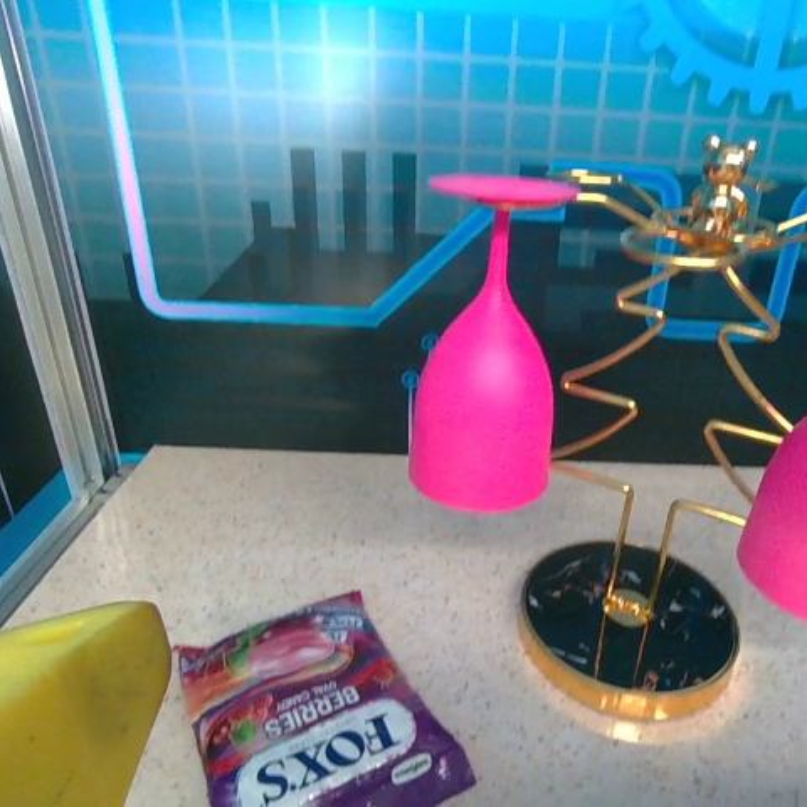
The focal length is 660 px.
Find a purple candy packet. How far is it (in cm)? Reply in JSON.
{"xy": [306, 715], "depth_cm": 36.7}
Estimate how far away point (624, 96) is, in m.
0.535
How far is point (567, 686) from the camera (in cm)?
42.2
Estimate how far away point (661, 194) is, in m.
0.570
